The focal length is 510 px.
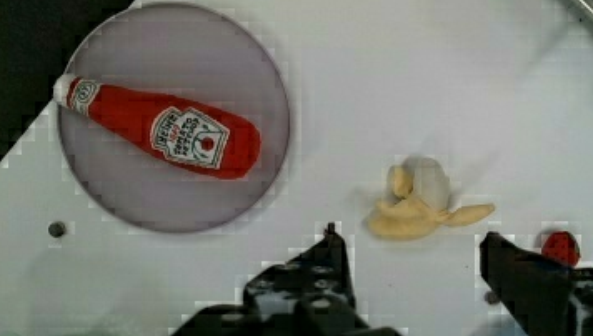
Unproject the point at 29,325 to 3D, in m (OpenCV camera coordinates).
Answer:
(-0.286, 0.168, 0.565)

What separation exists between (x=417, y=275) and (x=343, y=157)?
0.152 metres

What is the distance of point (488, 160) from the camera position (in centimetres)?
55.7

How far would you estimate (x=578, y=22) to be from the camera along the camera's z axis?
0.555m

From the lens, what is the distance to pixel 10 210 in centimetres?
56.6

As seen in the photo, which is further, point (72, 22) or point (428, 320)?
point (72, 22)

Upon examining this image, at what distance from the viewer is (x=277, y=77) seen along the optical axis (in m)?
0.558

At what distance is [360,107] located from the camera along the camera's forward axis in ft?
1.837

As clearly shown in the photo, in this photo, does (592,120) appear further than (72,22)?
No

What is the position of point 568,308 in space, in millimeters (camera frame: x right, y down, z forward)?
(67, 35, 125)

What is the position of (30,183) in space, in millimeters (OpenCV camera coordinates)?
(-285, 17, 566)

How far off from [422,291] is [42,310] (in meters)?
0.409

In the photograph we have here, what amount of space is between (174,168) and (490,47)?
37.0cm

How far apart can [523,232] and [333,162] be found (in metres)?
0.221

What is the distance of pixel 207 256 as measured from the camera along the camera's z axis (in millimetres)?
563

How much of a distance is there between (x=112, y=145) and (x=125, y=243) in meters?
0.107

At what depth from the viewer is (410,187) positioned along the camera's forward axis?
552 millimetres

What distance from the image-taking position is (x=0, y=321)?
56.5cm

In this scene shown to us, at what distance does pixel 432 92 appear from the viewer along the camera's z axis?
0.558 metres

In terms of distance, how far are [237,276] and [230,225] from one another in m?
0.056
